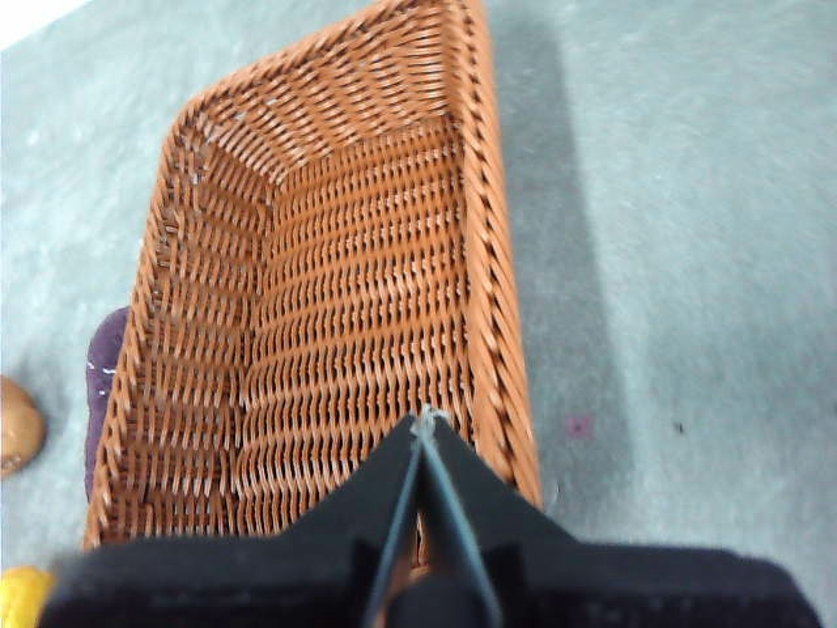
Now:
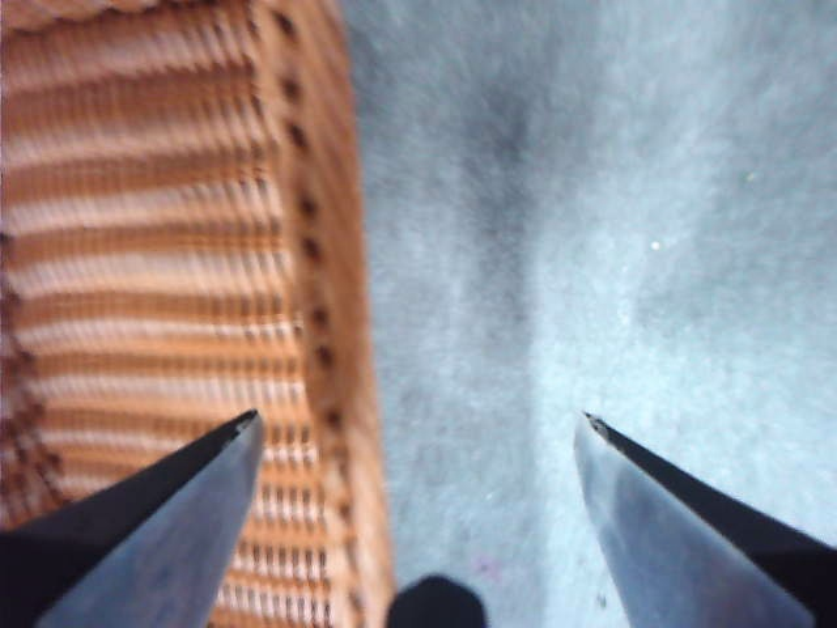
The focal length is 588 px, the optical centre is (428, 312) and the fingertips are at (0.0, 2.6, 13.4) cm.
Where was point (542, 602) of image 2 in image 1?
[630, 444]
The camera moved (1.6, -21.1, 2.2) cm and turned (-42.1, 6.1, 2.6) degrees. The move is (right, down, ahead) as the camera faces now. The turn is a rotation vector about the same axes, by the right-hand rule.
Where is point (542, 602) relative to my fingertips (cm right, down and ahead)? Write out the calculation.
In image 1: (630, 444)
Lens distortion: small
With the camera's turn undone = (630, 444) rotated by (42.1, -6.1, -2.6) degrees = (575, -27)
Disparity in y = -27 - 602 = -629 px
Pixels from centre = -27 - 312 = -339 px
Depth = (focal length * move down - pixels from centre * move ahead) / disparity = (588 * (-21.1) - (-339) * 2.2) / (-629) = (-12406.8 - (-745.8)) / (-629) = -11661 / (-629) = 18.5 cm
Right of the camera = (x - centre x) * depth / focal length = (542 - 428) * 18.5 / 588 = 3.6 cm
Down from the camera = (y - centre y) * depth / focal length = (602 - 312) * 18.5 / 588 = 9.1 cm
From the fingertips = (right, down, depth) - fingertips = (3.6, 9.1, 18.5) - (0.0, 2.6, 13.4) = (3.6, 6.5, 5.1) cm
Between the fingers? no
